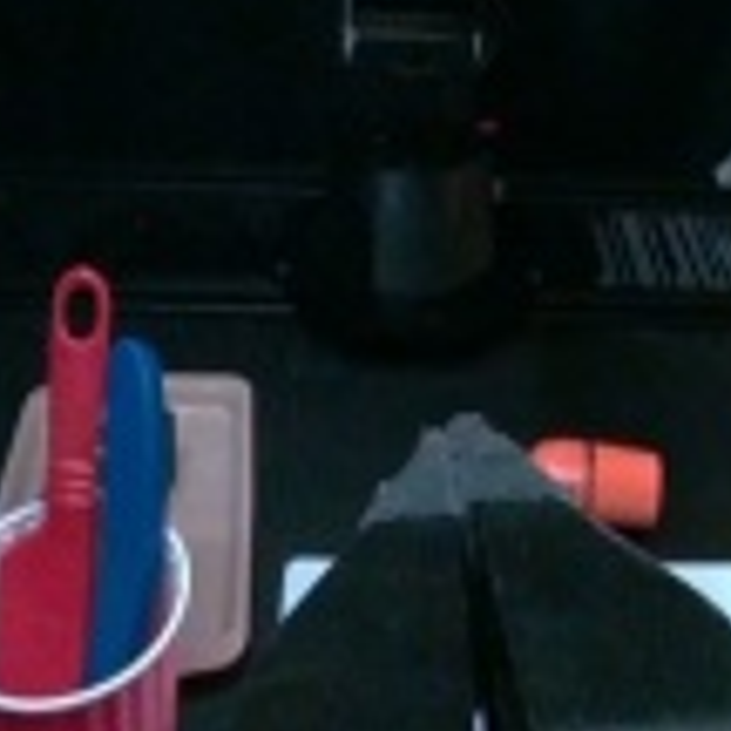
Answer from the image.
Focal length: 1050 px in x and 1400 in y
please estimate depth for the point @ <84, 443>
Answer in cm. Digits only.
46.8
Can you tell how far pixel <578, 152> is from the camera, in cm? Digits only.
101.6
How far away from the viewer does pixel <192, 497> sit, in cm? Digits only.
64.0
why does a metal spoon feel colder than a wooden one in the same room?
Metal conducts heat away from your hand faster than wood does.
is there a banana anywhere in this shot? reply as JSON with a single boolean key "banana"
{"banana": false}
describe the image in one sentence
A gripper with grey tips reaches over a dark surface, with an orange object near its tips and a container holding red and blue items on the left.
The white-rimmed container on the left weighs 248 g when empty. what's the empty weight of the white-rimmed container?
248 g
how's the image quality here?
It's dim and blurry, with little fine detail.
